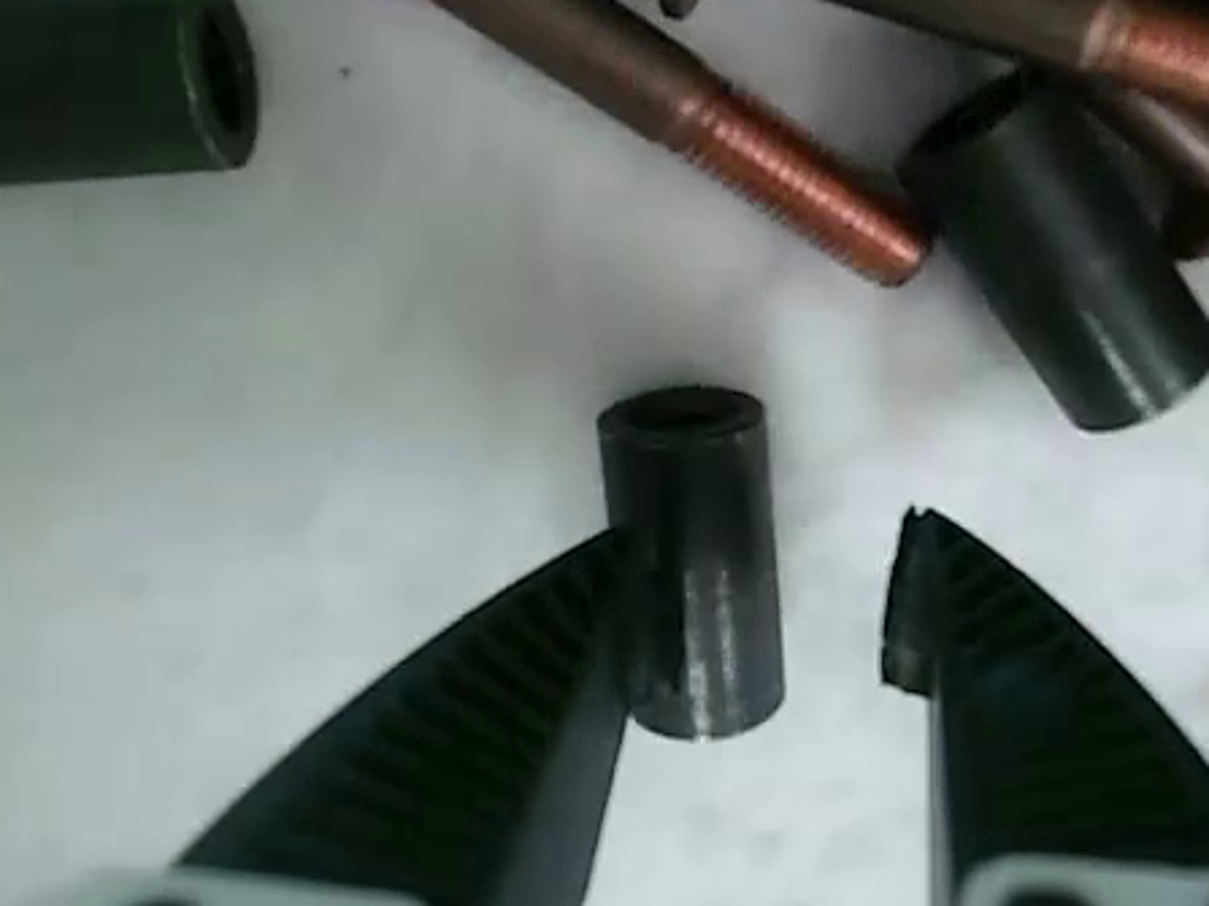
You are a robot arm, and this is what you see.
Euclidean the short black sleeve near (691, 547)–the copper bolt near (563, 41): 0.056m
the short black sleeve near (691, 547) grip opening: 0.016m
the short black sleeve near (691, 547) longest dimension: 0.041m
